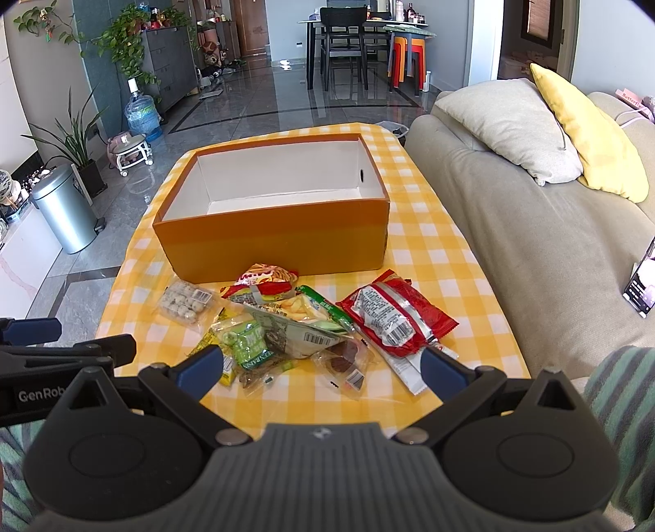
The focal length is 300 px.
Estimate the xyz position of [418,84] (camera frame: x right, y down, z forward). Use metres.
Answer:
(0.904, -1.817, 2.406)

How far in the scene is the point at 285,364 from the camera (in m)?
0.324

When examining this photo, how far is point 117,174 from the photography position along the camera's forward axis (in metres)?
1.689

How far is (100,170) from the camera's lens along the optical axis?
1783mm

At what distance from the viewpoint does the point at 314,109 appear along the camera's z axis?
2.189 m

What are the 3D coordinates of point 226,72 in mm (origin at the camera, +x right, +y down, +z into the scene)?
(-1536, -3233, 3906)

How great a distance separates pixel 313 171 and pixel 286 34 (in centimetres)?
459.7

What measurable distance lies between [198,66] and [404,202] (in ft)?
13.847

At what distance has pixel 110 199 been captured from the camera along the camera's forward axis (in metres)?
1.464

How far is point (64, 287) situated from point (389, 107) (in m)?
2.516

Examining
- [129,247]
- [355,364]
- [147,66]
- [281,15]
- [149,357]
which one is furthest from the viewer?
[281,15]

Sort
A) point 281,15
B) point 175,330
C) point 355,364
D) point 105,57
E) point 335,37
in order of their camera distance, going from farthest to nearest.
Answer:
point 281,15 > point 335,37 > point 105,57 > point 175,330 > point 355,364

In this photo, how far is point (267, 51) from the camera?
169.87 inches

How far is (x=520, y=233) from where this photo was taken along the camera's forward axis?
509 mm

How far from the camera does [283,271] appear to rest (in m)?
0.379

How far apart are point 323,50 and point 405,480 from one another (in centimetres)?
342.2

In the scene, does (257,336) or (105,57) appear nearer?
(257,336)

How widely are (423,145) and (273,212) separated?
731mm

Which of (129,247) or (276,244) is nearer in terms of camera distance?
(276,244)

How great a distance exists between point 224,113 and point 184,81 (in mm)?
1061

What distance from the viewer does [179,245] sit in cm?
36.4

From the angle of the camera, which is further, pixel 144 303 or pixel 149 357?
pixel 144 303

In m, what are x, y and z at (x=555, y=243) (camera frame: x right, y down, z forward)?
(0.434, -0.061, 0.453)
